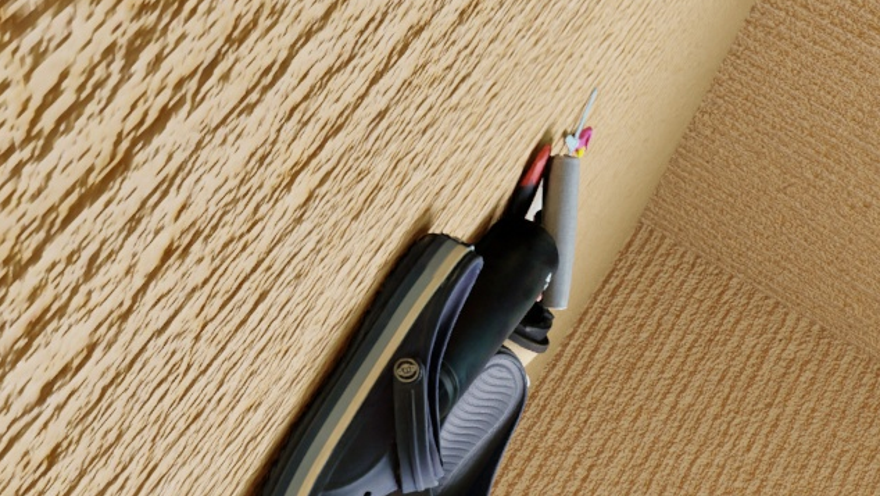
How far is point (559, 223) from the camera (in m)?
1.104
